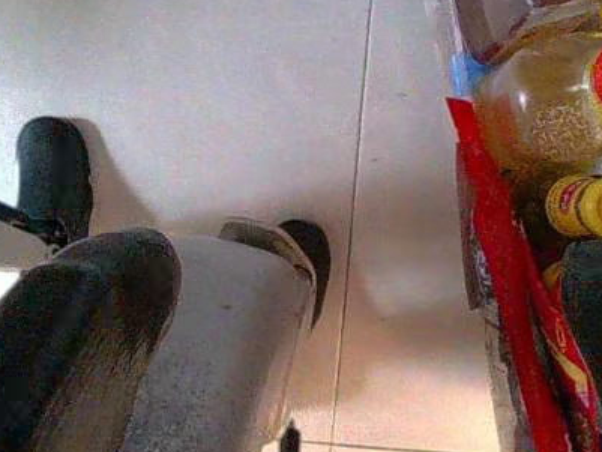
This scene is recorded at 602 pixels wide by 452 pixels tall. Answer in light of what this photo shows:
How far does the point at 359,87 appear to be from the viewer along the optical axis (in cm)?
62.8

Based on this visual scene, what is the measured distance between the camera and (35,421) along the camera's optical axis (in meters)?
0.063

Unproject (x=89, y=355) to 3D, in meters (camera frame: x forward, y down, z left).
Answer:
(0.072, 0.015, 0.024)

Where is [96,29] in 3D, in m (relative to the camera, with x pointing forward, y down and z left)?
(0.642, -0.206, 0.213)

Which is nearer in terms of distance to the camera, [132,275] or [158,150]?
[132,275]

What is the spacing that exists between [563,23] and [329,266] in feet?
1.237

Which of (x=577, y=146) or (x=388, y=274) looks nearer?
(x=577, y=146)

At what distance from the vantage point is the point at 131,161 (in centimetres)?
65.5

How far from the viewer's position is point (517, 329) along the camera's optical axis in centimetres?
35.5

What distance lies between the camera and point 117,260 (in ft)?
0.275

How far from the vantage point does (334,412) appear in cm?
67.6

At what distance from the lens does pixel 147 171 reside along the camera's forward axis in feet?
2.149

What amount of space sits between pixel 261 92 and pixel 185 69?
83mm

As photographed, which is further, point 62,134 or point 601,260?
point 62,134

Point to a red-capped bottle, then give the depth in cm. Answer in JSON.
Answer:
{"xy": [566, 96], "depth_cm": 30.5}

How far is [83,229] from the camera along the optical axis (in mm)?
644

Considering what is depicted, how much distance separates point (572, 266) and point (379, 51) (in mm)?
561

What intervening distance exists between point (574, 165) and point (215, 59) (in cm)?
41.1
